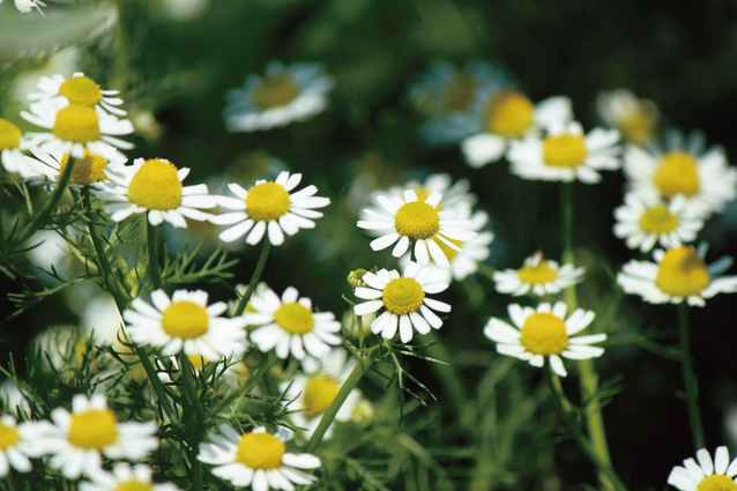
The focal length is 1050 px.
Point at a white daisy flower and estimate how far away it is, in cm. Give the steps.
Location: (89, 437)
Edge pixels: (28, 438), (157, 438)
Apparent size = 157 - 28 = 129 px
True size ≈ 1.9 cm
Distance from the camera = focal length × true size / apparent size = 1050 × 1.9 / 129 = 15.5 cm
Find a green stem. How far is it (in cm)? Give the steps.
Location: (690, 379)
Edge pixels: (680, 303), (698, 449)
Apparent size = √((698 - 680)² + (449 - 303)²) = 147 px
True size ≈ 3.0 cm
Distance from the camera = focal length × true size / apparent size = 1050 × 3.0 / 147 = 21.4 cm
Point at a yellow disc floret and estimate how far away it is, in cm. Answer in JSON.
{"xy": [156, 186], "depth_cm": 17.3}
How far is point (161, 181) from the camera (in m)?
0.17
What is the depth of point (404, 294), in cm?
17.6
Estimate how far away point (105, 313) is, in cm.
27.0
